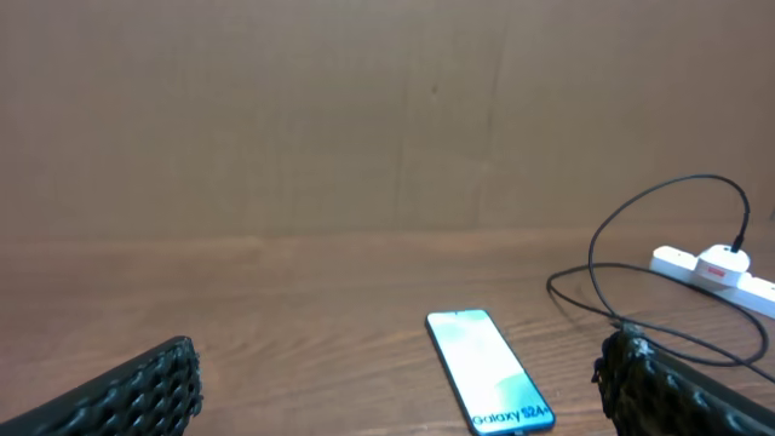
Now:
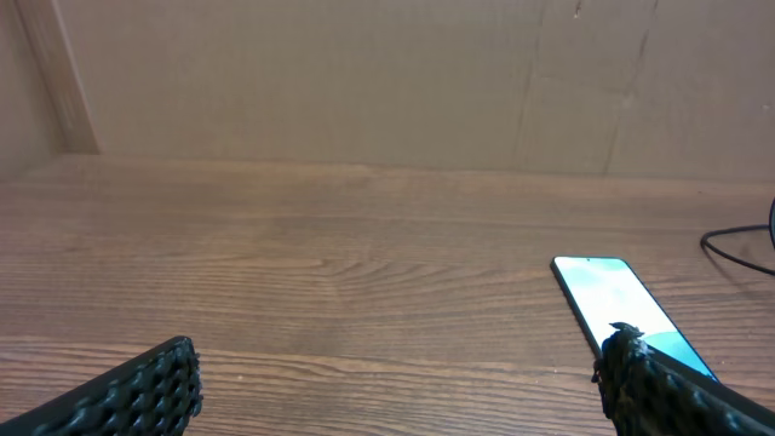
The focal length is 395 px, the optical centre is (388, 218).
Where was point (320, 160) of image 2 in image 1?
[207, 233]
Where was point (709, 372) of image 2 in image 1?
[545, 405]
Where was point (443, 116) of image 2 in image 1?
[327, 186]
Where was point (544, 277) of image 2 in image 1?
[419, 336]
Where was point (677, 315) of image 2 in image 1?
[525, 356]
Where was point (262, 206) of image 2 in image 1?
[141, 291]
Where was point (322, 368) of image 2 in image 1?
out of view
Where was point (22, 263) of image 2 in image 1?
out of view
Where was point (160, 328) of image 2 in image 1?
out of view
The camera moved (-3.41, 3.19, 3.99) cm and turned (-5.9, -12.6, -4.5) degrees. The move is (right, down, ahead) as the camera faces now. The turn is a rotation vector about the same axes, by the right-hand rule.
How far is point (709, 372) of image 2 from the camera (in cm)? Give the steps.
Same point in image 1: (545, 405)
Lens distortion: small
Corrected for the turn = (545, 405) rotated by (5.9, 12.6, 4.5) degrees = (631, 391)
Shift in x = 631 - 709 = -78 px
Pixels from centre = 631 - 388 = 243 px
Depth = (focal length * move right - pixels from centre * move ahead) / shift = (395 * (-3.41) - 243 * 3.99) / (-78) = (-1346.95 - 969.57) / (-78) = -2316.52 / (-78) = 29.7 cm
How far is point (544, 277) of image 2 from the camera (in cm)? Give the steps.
Same point in image 1: (419, 336)
Lens distortion: small
Corrected for the turn = (419, 336) rotated by (5.9, 12.6, 4.5) degrees = (499, 302)
Shift in x = 499 - 544 = -45 px
Pixels from centre = 499 - 388 = 111 px
Depth = (focal length * move right - pixels from centre * move ahead) / shift = (395 * (-3.41) - 111 * 3.99) / (-45) = (-1346.95 - 442.89) / (-45) = -1789.84 / (-45) = 39.8 cm
